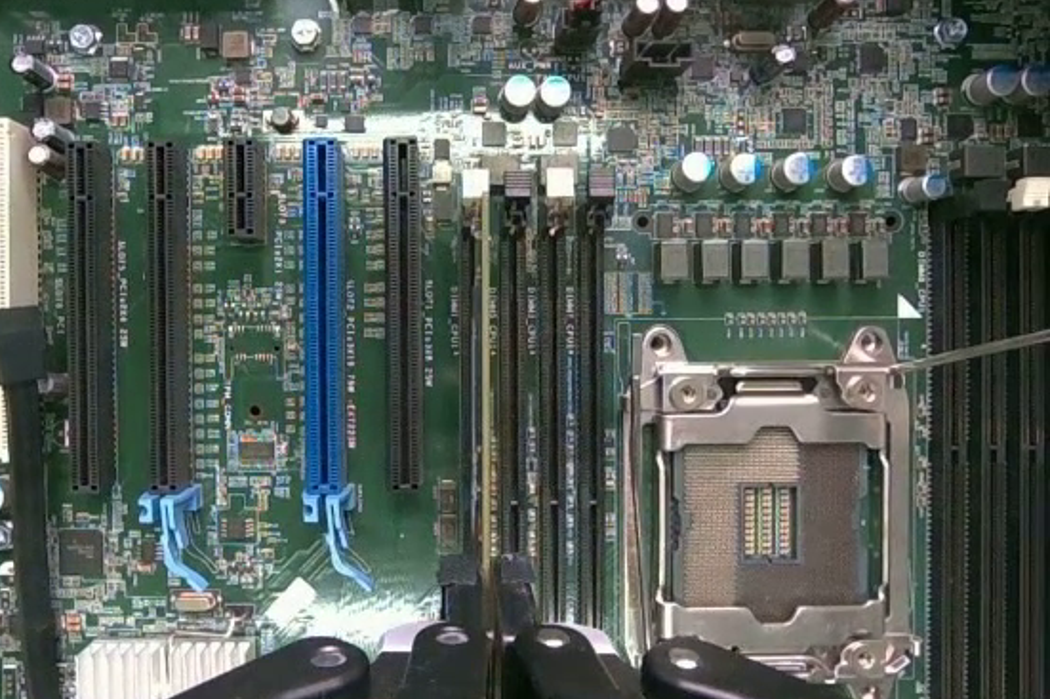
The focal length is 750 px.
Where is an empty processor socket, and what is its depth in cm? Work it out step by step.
Pixel: (774, 503)
Edges: (657, 512), (910, 510)
Apparent size = √((910 − 657)² + (512 − 510)²) = 253 px
Real size ≈ 6.8 cm
Depth = focal length × real size ÷ apparent size = 750 × 6.8 ÷ 253 = 20.2 cm
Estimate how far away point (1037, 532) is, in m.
0.197
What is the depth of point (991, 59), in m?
0.199
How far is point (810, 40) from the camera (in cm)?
19.8
